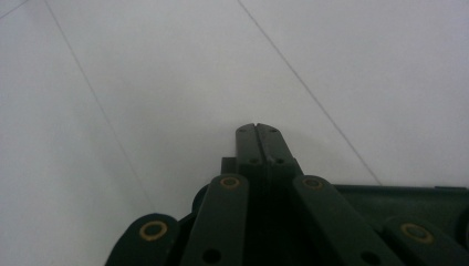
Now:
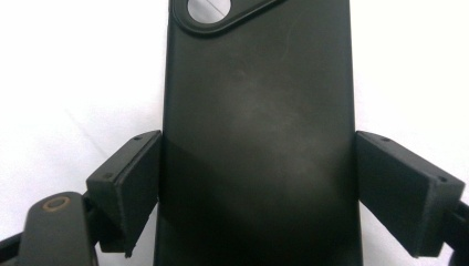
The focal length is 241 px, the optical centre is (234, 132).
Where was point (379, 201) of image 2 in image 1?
on the gripper
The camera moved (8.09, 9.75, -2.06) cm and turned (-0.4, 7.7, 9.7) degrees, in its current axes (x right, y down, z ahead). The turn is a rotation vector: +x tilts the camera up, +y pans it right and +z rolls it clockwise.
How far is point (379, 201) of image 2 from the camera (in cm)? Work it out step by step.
Same point in image 1: it moves with the camera, so can't triangulate
Depth by eye: about 7.3 cm
